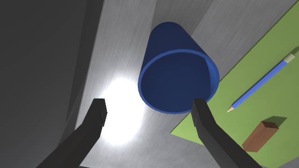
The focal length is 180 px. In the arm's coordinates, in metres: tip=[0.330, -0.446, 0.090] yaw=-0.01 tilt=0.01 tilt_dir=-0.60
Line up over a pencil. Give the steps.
Pencil: at (263, 80)
Where the gripper would land: (148, 56)
Gap right in the picture ~ 0.201 m
Gap up in the picture ~ -0.066 m
Picture right, in the arm's axes = (cos(yaw), sin(yaw)) = (cos(-0.01), sin(-0.01)) = (1.000, -0.010)
Picture up, in the arm's axes = (-sin(yaw), cos(yaw)) = (0.010, 1.000)
Move = gap right * picture right + gap up * picture up = 0.201 * (1.000, -0.010) + (-0.066) * (0.010, 1.000) = (0.200, -0.068) m
Target = tip + move = (0.330, -0.446) + (0.200, -0.068) = (0.530, -0.514) m
Length of the move = sqrt(0.200**2 + (-0.068)**2) = 0.211 m
Already lined up (within 0.02 m)? 0.211 >= 0.02, so no
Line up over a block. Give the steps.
Block: at (259, 136)
Where the gripper would land: (148, 56)
Gap right in the picture ~ 0.245 m
Gap up in the picture ~ -0.212 m
Picture right, in the arm's axes = (cos(yaw), sin(yaw)) = (cos(-0.01), sin(-0.01)) = (1.000, -0.010)
Picture up, in the arm's axes = (-sin(yaw), cos(yaw)) = (0.010, 1.000)
Move = gap right * picture right + gap up * picture up = 0.245 * (1.000, -0.010) + (-0.212) * (0.010, 1.000) = (0.243, -0.214) m
Target = tip + move = (0.330, -0.446) + (0.243, -0.214) = (0.573, -0.660) m
Length of the move = sqrt(0.243**2 + (-0.214)**2) = 0.324 m
Already lined up (within 0.02 m)? 0.324 >= 0.02, so no
